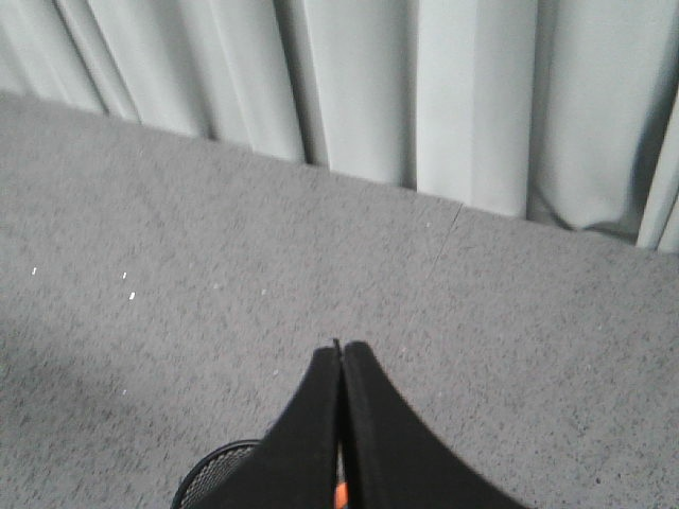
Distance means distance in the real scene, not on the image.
Operator: how far is it the point at (507,148) to the point at (385,414)
Tell me briefly.
Robot: About 48.1 cm apart.
Operator: So how far is the point at (633,401) from the point at (436,444)? Answer in a sentence.
Robot: They're about 43.1 cm apart.
Operator: Where along the depth axis is the point at (436,444), counting from the camera? Answer in a sentence.
Robot: I'd say 7.4 cm.
Operator: Figure out whether the point at (385,414) or the point at (487,306) is nearer the camera. Answer in a sentence.
Robot: Pretty sure it's the point at (385,414).
